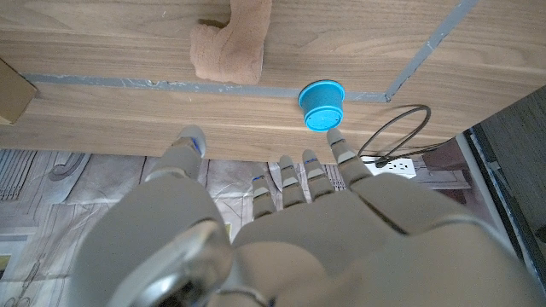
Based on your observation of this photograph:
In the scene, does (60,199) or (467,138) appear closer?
(60,199)

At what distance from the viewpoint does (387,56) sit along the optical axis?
255 millimetres

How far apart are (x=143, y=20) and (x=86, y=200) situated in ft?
1.666

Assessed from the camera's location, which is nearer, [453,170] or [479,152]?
[453,170]

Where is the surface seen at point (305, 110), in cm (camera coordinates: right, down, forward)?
(5.9, -7.0, 30.4)

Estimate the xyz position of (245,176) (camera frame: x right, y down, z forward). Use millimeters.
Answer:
(-66, 48, 527)

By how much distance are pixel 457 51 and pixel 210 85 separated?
1.132 feet

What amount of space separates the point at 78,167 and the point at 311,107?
66.2 centimetres

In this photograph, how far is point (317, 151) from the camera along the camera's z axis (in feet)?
1.636

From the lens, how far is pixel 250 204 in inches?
19.11

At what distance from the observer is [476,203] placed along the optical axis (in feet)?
1.646

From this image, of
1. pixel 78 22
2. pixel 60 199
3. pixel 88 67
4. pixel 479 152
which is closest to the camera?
pixel 78 22

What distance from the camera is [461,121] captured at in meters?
0.369

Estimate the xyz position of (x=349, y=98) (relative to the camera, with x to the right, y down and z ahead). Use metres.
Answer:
(0.137, -0.094, 0.325)

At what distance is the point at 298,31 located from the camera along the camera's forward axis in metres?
0.228

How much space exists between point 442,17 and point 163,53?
0.341 meters

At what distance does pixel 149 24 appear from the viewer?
8.90 inches

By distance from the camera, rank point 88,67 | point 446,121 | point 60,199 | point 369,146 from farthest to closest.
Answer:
point 60,199 > point 369,146 > point 446,121 > point 88,67

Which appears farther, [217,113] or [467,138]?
[467,138]

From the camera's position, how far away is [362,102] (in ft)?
1.093

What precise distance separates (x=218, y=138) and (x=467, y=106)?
48.5 centimetres

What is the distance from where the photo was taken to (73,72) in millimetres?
291

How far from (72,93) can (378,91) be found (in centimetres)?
51.8
